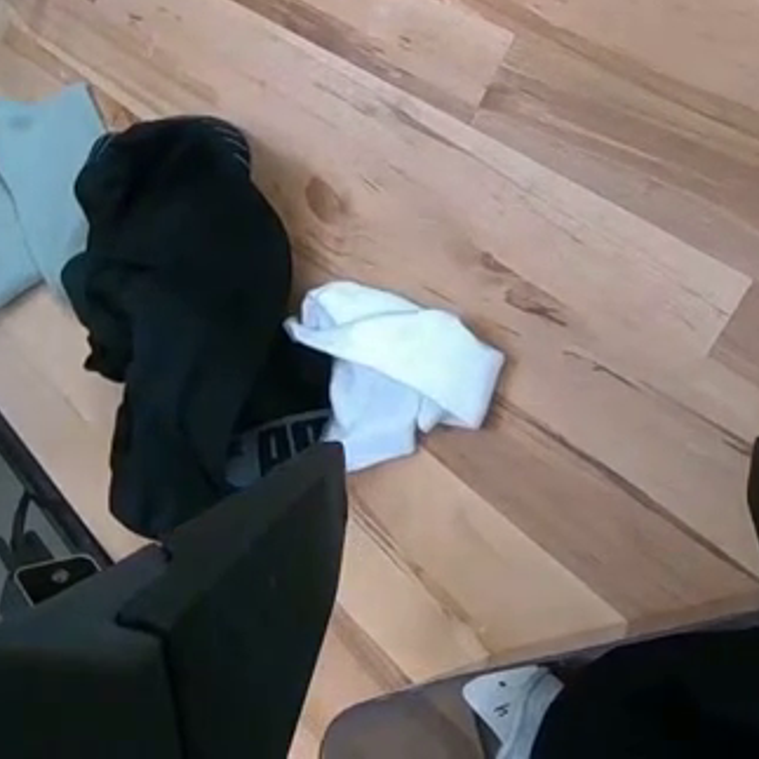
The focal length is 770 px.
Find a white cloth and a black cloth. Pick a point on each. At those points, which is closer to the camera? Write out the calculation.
White cloth: pixel (414, 367), depth ≈ 32.2 cm
Black cloth: pixel (179, 278), depth ≈ 36.8 cm
Depths: 32.2 < 36.8
Closer to the camera: white cloth
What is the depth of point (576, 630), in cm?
30.2
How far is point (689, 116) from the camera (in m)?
0.293
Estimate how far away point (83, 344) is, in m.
0.480
